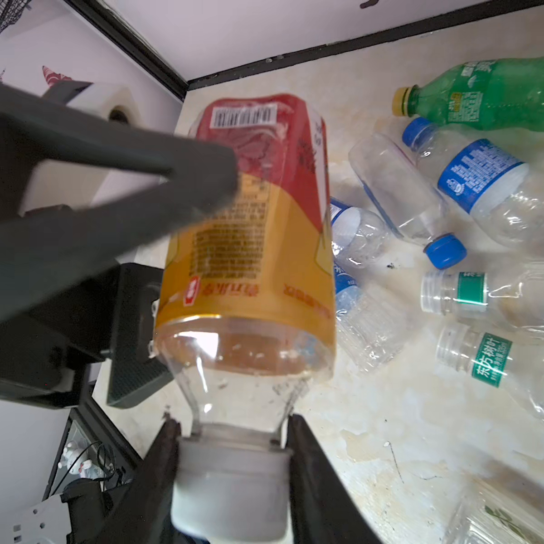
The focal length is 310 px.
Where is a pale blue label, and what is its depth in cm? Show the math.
Position in the image: (478, 167)
Edges: (459, 152), (490, 185)
Size in pixels = sqrt((490 - 459)^2 + (185 - 152)^2) = 45 px
Real size ≈ 3.9 cm
Depth = focal length * real size / size in pixels = 310 * 3.9 / 45 = 26.9 cm
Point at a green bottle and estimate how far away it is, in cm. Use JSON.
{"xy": [529, 93], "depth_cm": 27.1}
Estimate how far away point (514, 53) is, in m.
0.33
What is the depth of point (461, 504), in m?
0.28
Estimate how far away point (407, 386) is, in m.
0.32
